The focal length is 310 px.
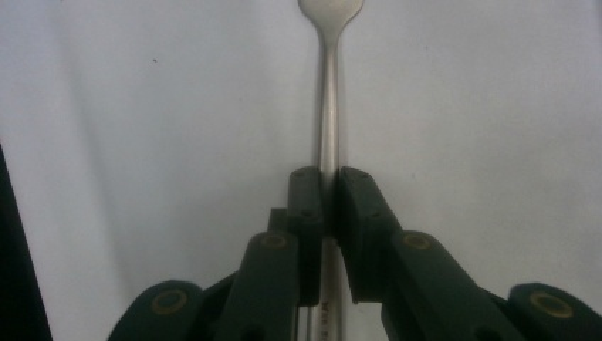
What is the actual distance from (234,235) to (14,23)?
0.107 metres

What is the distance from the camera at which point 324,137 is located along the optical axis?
10.7 centimetres

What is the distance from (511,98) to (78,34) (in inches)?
6.02

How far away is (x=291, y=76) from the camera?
0.352 feet

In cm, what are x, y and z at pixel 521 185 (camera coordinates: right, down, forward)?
(7.9, 0.5, 10.9)

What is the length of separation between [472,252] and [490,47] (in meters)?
0.072

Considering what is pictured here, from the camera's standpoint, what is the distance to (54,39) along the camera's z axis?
10.8cm

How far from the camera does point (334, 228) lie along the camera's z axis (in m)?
0.097

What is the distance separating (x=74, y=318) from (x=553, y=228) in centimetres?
18.0

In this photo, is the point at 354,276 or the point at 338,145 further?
the point at 338,145

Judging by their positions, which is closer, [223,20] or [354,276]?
[354,276]

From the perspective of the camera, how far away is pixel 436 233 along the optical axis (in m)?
0.111

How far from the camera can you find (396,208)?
0.110 m

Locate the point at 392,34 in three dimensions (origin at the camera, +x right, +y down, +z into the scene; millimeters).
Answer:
(32, -47, 106)

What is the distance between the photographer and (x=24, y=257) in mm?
115

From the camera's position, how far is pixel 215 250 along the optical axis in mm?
113
